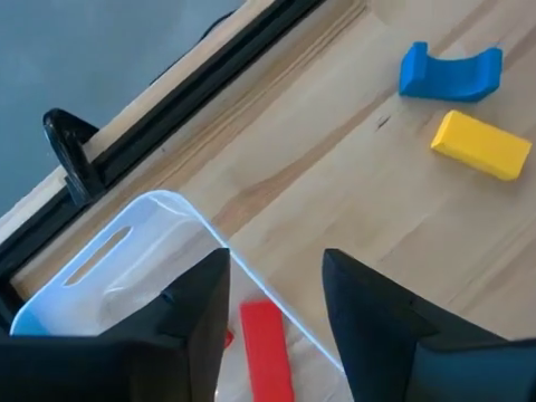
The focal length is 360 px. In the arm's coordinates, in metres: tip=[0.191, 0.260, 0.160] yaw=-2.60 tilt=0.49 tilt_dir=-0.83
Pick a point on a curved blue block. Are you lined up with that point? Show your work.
Curved blue block: pixel (446, 79)
Where the gripper would land: (286, 257)
Gap right in the image: about 0.123 m
Gap up in the image: about 0.135 m
Image right, in the arm's axes = (cos(yaw), sin(yaw)) = (cos(-2.60), sin(-2.60)) = (-0.857, -0.516)
Image up, in the arm's axes = (-sin(yaw), cos(yaw)) = (0.516, -0.857)
Move = gap right * image right + gap up * image up = 0.123 * (-0.857, -0.516) + 0.135 * (0.516, -0.857) = (-0.036, -0.179) m
New position = tip + move = (0.191, 0.260) + (-0.036, -0.179) = (0.155, 0.081) m
Length of the move = sqrt((-0.036)^2 + (-0.179)^2) = 0.183 m
Lined up (within 0.02 m)? 0.183 >= 0.02, so no
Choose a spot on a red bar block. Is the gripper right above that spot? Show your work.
Red bar block: pixel (262, 327)
Where the gripper would land: (286, 257)
Gap right in the image: about -0.017 m
Gap up in the image: about -0.050 m
Image right, in the arm's axes = (cos(yaw), sin(yaw)) = (cos(-2.60), sin(-2.60)) = (-0.857, -0.516)
Image up, in the arm's axes = (-sin(yaw), cos(yaw)) = (0.516, -0.857)
Move = gap right * image right + gap up * image up = -0.017 * (-0.857, -0.516) + (-0.050) * (0.516, -0.857) = (-0.011, 0.052) m
New position = tip + move = (0.191, 0.260) + (-0.011, 0.052) = (0.180, 0.312) m
Length of the move = sqrt((-0.011)^2 + 0.052^2) = 0.053 m
Lined up (within 0.02 m)? 0.053 >= 0.02, so no
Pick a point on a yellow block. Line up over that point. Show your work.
Yellow block: pixel (490, 150)
Where the gripper would land: (286, 257)
Gap right in the image: about 0.150 m
Gap up in the image: about 0.078 m
Image right, in the arm's axes = (cos(yaw), sin(yaw)) = (cos(-2.60), sin(-2.60)) = (-0.857, -0.516)
Image up, in the arm's axes = (-sin(yaw), cos(yaw)) = (0.516, -0.857)
Move = gap right * image right + gap up * image up = 0.150 * (-0.857, -0.516) + 0.078 * (0.516, -0.857) = (-0.088, -0.144) m
New position = tip + move = (0.191, 0.260) + (-0.088, -0.144) = (0.103, 0.116) m
Length of the move = sqrt((-0.088)^2 + (-0.144)^2) = 0.169 m
Lined up before moving (within 0.02 m)? 0.169 >= 0.02, so no
